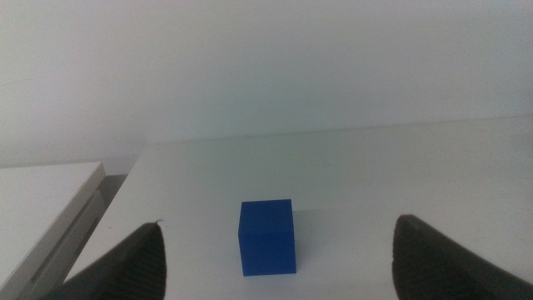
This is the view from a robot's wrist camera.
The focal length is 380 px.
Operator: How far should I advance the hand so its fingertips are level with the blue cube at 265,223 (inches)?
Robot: Approx. 8 inches.
